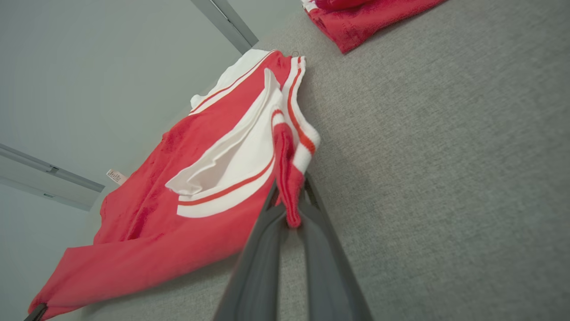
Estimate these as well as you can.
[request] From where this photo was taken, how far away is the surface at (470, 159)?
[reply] 0.100 metres
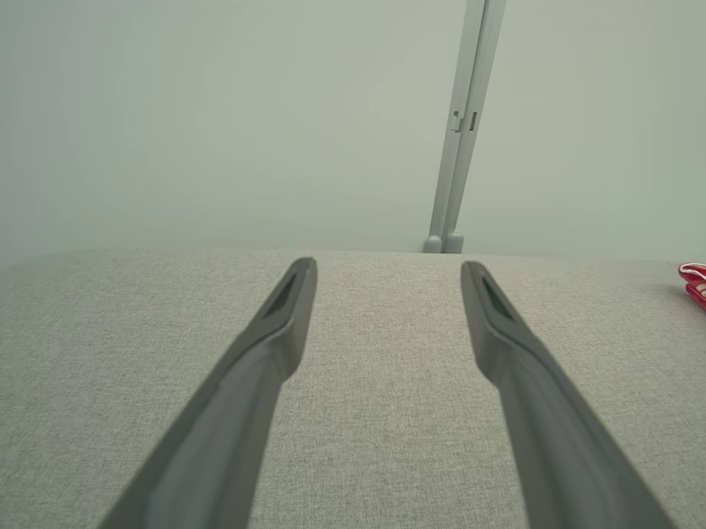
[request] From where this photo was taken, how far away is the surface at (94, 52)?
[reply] 0.544 metres
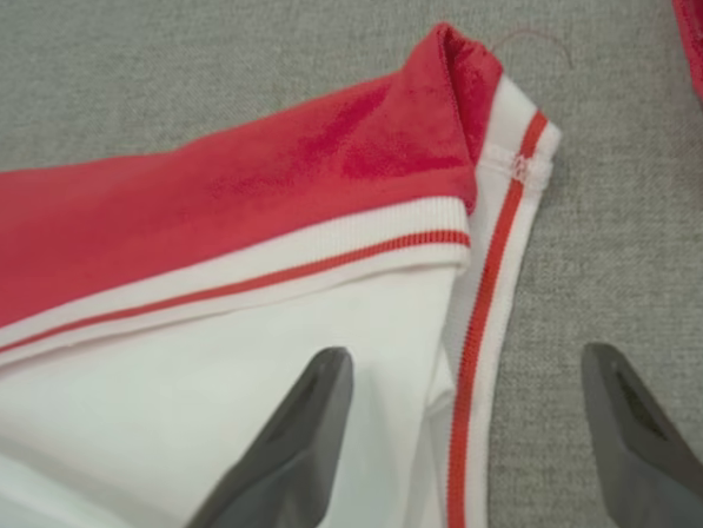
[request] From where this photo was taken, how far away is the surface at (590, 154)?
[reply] 0.127 metres
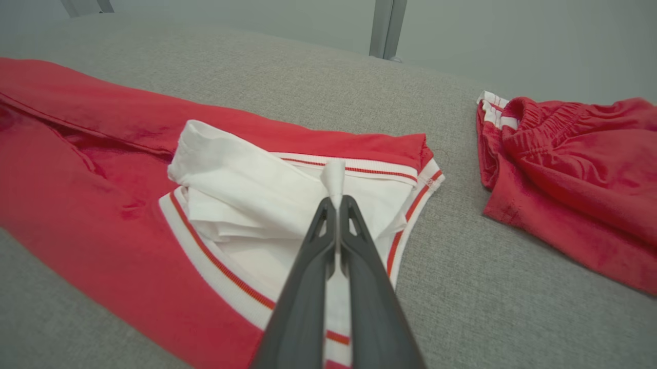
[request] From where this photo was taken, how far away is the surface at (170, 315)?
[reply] 0.127 metres
